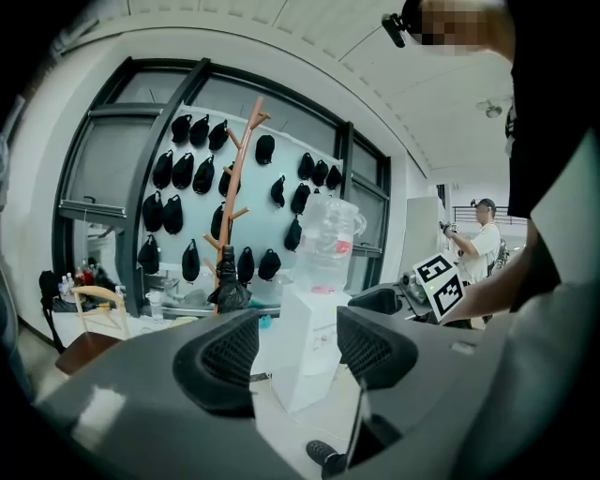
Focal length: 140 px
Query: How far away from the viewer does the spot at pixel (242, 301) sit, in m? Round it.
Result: It's 0.47 m away.
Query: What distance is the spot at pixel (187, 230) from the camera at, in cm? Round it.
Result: Depth: 84 cm.
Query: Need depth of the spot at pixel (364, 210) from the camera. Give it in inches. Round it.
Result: About 64 in from the camera.
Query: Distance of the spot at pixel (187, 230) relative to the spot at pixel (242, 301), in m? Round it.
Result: 0.75 m
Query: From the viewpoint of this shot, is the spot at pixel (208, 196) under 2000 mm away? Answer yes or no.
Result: Yes
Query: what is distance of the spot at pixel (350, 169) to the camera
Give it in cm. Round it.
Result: It's roughly 138 cm from the lens.
